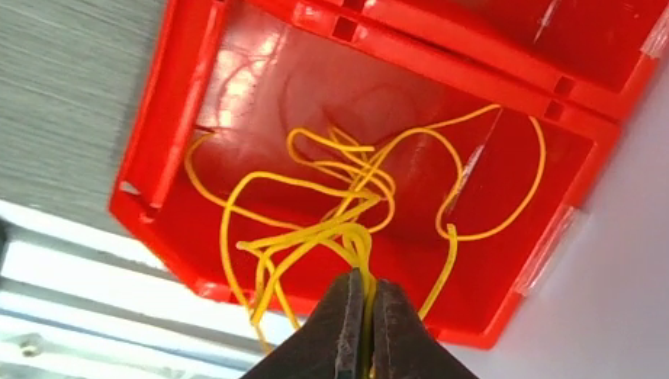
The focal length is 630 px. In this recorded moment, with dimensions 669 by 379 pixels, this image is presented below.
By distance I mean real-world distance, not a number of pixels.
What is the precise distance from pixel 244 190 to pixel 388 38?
0.124 meters

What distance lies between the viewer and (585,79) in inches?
9.43

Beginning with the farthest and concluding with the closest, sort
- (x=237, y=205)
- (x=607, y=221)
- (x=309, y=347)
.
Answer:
(x=237, y=205), (x=607, y=221), (x=309, y=347)

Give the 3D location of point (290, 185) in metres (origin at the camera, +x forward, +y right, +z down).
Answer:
(0.315, -0.021, -0.002)

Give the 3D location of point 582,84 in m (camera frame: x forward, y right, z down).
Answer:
(0.238, 0.096, -0.040)

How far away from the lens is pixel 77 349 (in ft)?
1.115

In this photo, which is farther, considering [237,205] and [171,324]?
[171,324]

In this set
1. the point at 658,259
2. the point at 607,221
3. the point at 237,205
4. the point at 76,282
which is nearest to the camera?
the point at 658,259

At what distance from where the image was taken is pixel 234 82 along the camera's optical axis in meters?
0.292

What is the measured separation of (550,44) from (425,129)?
7.2cm

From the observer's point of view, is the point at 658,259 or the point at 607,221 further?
the point at 607,221

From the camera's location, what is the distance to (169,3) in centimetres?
24.5

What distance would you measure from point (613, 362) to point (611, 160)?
0.085 m

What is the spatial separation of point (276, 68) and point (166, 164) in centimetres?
7.0

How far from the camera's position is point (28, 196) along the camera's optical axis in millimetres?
301

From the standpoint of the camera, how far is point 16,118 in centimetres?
28.6

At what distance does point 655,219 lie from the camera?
0.229 m

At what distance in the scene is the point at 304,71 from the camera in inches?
11.68

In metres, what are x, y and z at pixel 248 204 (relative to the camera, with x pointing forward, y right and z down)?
(0.308, -0.041, 0.007)

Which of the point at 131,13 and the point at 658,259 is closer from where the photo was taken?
the point at 658,259

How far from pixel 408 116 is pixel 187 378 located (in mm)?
193

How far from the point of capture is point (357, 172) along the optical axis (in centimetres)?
31.6

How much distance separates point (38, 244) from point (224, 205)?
0.316ft
